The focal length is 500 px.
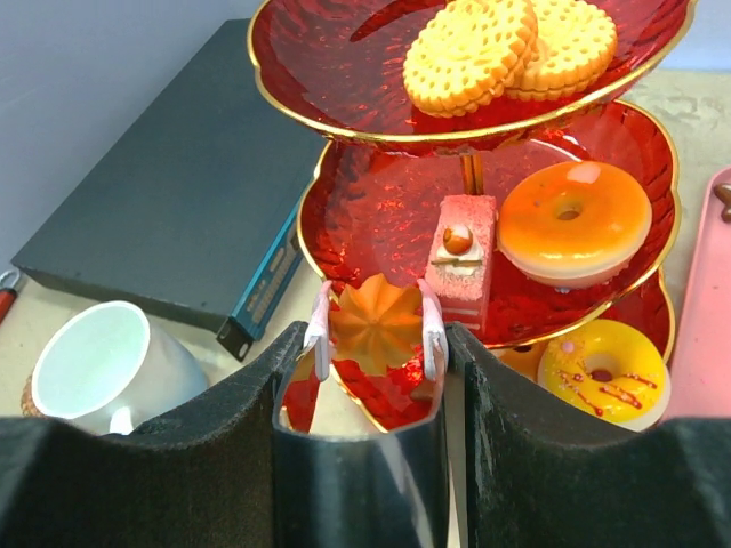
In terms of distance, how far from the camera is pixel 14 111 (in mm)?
548

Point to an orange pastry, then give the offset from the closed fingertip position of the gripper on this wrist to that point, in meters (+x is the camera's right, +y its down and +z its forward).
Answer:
(375, 317), offset (-0.001, -0.004, 0.005)

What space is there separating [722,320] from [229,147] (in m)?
0.460

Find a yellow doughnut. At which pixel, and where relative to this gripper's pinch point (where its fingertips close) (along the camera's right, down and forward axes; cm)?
(603, 372), offset (12.9, 3.8, 12.1)

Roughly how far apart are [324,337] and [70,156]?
598mm

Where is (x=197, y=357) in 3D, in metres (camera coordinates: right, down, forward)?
(-0.143, 0.071, 0.424)

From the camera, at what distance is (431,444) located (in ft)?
0.337

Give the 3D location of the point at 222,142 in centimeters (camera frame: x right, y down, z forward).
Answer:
(-15.1, -13.9, 53.1)

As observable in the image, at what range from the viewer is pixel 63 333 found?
359 mm

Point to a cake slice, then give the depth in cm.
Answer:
(460, 268), 22.0 cm

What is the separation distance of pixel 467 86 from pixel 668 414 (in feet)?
0.833

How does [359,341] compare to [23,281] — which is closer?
[359,341]

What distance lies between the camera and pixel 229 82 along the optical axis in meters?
0.603

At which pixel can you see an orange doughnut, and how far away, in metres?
(572,223), 0.227 metres

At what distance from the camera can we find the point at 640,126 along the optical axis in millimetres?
250

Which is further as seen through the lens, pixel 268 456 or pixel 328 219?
pixel 328 219

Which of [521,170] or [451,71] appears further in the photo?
[521,170]

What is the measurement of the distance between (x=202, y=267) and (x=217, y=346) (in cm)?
6.8

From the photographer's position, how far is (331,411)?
0.362 metres

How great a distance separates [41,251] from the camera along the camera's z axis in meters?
0.500

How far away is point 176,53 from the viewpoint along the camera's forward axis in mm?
688
